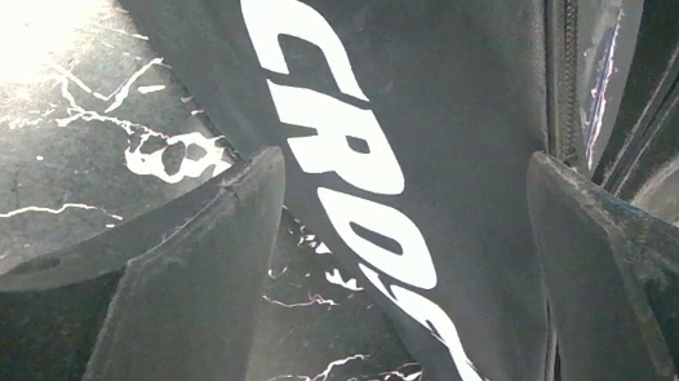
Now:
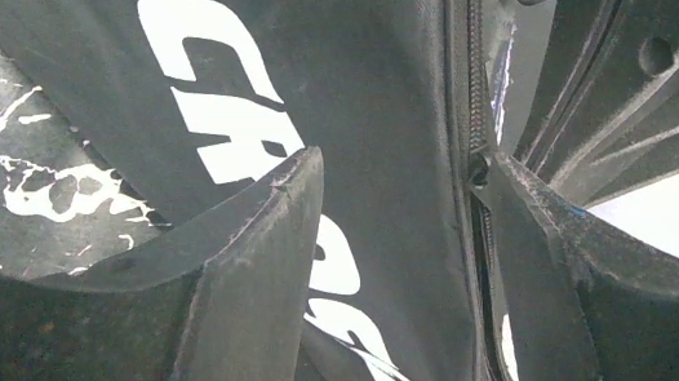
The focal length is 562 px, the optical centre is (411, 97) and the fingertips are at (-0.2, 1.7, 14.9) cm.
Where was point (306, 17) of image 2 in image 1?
[396, 19]
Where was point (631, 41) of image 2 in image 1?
out of view
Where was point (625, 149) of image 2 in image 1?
out of view
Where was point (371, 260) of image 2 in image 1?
[448, 256]
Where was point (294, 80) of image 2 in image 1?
[381, 80]
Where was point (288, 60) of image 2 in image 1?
[375, 60]
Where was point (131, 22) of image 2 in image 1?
[234, 15]
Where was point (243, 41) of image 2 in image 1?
[330, 42]
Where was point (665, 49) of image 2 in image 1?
out of view
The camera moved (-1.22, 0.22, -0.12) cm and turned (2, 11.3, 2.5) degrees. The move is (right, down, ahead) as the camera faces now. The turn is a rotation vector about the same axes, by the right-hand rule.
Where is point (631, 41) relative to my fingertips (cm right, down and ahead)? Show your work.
Same point in image 1: out of view, so can't triangulate
Estimated depth ≈ 13.5 cm
Right of the camera = (x - centre x) * depth / focal length = (631 - 411) * 13.5 / 562 = 5.3 cm
Down from the camera = (y - centre y) * depth / focal length = (41 - 97) * 13.5 / 562 = -1.3 cm
Offset = (right, down, depth) - fingertips = (5.3, -1.3, 13.5) - (-0.2, 1.7, 14.9) = (5.5, -3.0, -1.4) cm
Is that point where the fingertips would close? no
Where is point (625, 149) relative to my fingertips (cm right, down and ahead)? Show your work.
Same point in image 1: out of view, so can't triangulate
Estimated depth ≈ 15.9 cm
Right of the camera = (x - centre x) * depth / focal length = (625 - 411) * 15.9 / 562 = 6.1 cm
Down from the camera = (y - centre y) * depth / focal length = (149 - 97) * 15.9 / 562 = 1.5 cm
Offset = (right, down, depth) - fingertips = (6.1, 1.5, 15.9) - (-0.2, 1.7, 14.9) = (6.3, -0.2, 1.0) cm
Is that point where the fingertips would close? no
